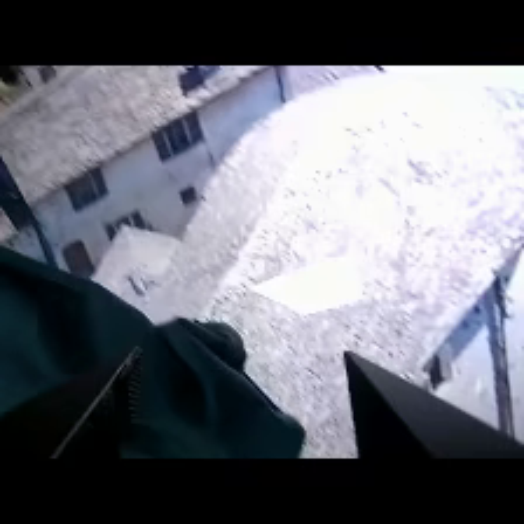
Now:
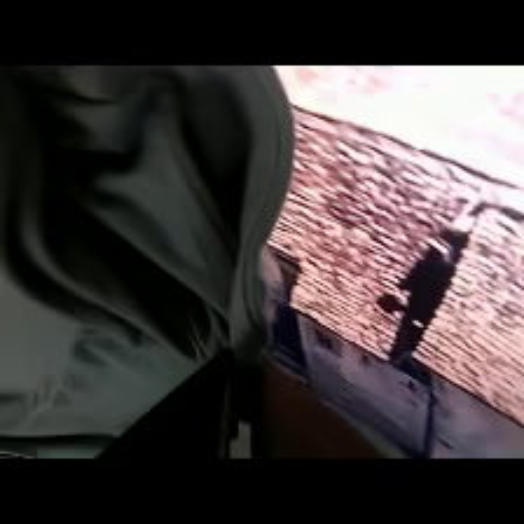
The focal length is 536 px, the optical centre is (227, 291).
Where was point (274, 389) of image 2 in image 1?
on the gripper
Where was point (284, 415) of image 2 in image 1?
on the gripper
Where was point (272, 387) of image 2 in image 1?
on the gripper
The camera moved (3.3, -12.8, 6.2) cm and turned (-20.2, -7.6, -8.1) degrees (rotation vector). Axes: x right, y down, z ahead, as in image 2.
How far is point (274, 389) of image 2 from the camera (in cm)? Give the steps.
Same point in image 1: it moves with the camera, so can't triangulate
Depth by eye ≈ 13.2 cm
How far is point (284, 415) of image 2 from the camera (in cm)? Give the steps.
Same point in image 1: it moves with the camera, so can't triangulate
Depth by eye ≈ 11.7 cm
